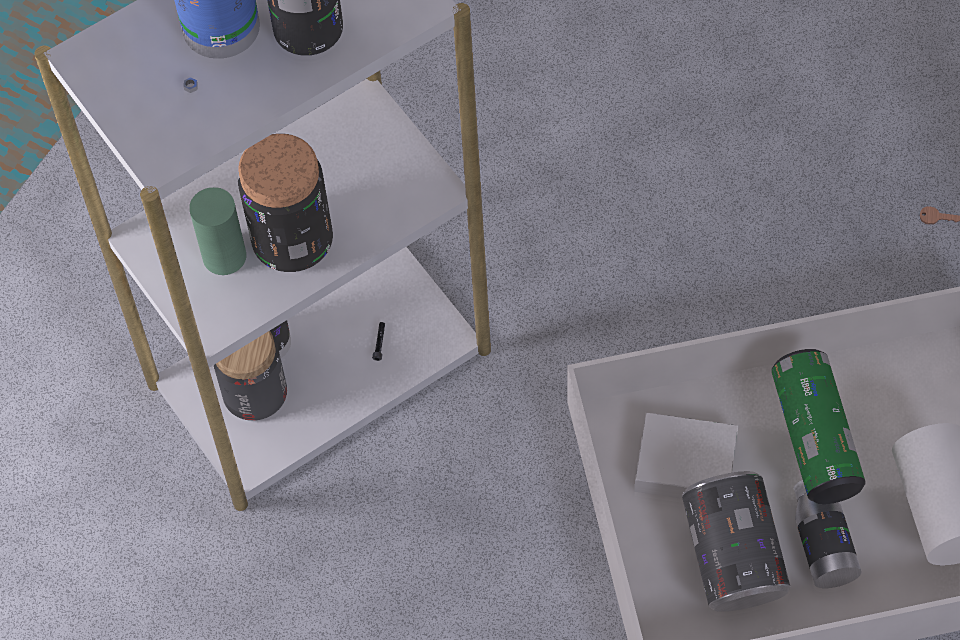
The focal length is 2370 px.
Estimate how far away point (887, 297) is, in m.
2.281
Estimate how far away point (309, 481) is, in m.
2.207
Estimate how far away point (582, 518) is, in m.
2.180
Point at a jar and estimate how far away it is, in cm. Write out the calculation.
Pixel: (285, 203)
Edges: (244, 211), (325, 193)
Span in pixels = sqrt((325 - 244)^2 + (211 - 193)^2) = 83 px
Physical span: about 6.7 cm
Distance = focal length * physical span / span in pixels = 2370 * 6.7 / 83 = 191.3 cm
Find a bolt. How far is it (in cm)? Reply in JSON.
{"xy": [377, 352], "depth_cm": 224.3}
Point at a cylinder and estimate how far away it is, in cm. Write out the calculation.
Pixel: (218, 230)
Edges: (196, 236), (239, 225)
Span in pixels = sqrt((239 - 196)^2 + (236 - 225)^2) = 44 px
Physical span: about 3.7 cm
Distance = focal length * physical span / span in pixels = 2370 * 3.7 / 44 = 199.3 cm
